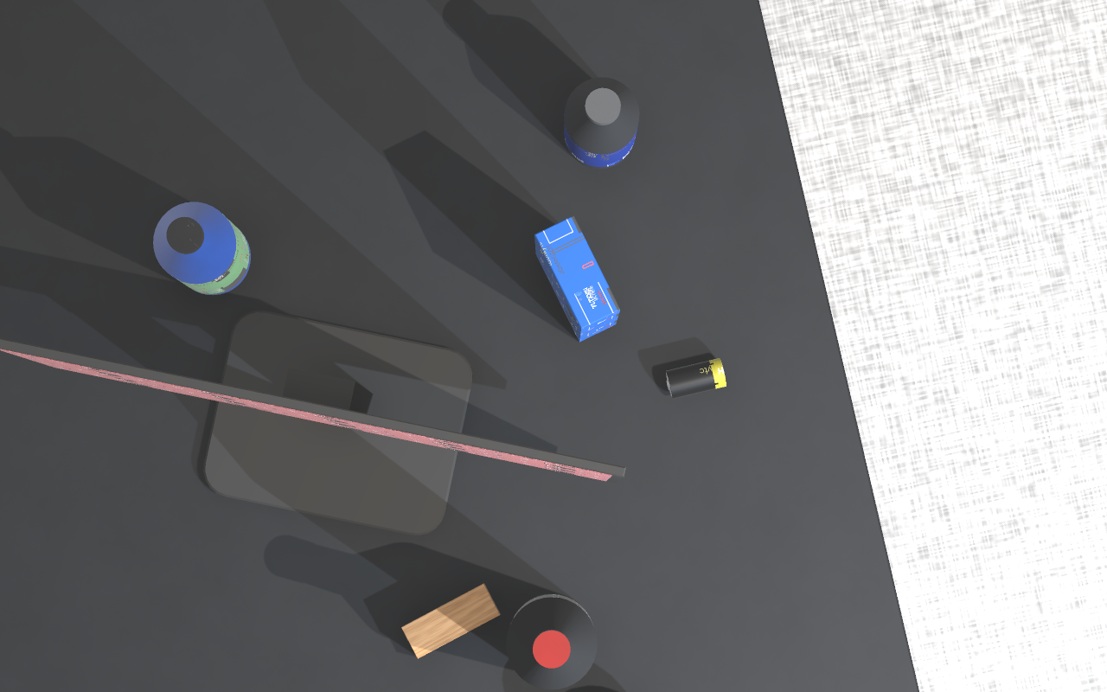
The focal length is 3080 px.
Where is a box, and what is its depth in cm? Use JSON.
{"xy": [576, 278], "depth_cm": 257.5}
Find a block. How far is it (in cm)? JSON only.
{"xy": [451, 620], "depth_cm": 271.9}
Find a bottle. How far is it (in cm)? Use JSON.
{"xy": [600, 122], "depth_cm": 258.9}
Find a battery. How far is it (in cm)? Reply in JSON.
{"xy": [695, 378], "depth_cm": 273.4}
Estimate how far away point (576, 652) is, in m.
2.521
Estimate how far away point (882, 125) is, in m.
3.414
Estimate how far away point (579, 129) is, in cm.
262.9
